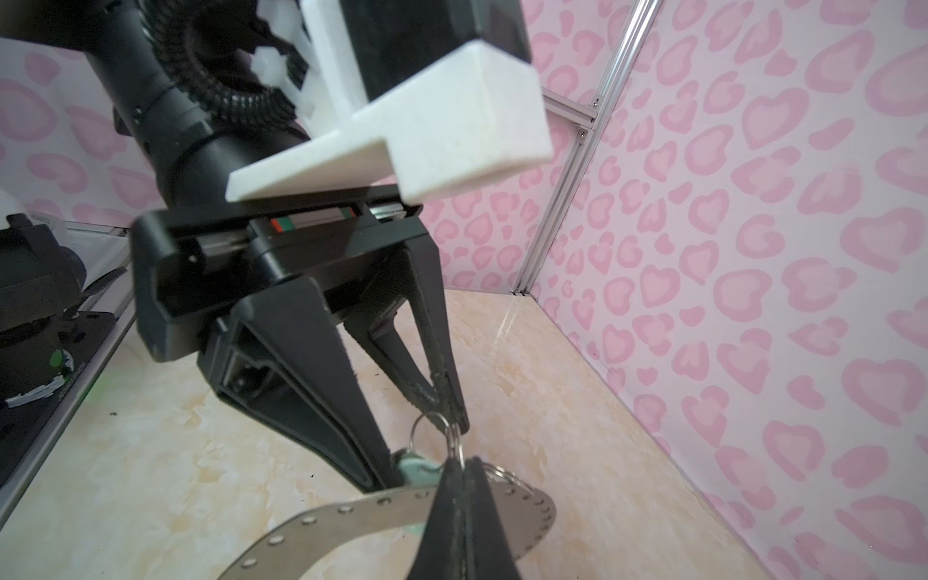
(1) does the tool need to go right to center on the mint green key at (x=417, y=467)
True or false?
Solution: false
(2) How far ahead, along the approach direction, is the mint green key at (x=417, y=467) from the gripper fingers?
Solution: 11mm
